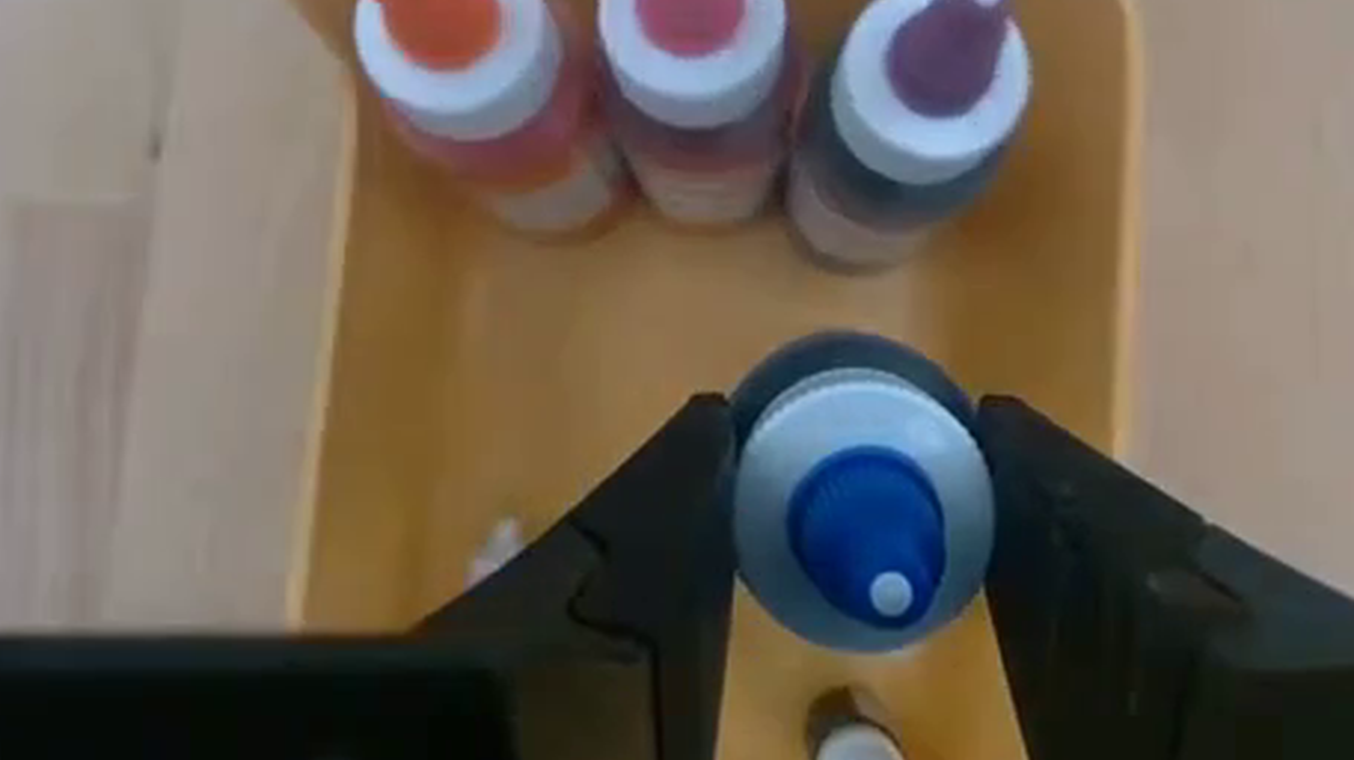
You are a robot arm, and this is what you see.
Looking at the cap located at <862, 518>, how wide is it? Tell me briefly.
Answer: For the cap located at <862, 518>, the width is 1.3 centimetres.
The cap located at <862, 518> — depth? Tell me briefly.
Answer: The cap located at <862, 518> sits 8.7 centimetres from the camera.
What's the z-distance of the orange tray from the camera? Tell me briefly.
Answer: From the lens, the orange tray is about 22.9 centimetres away.
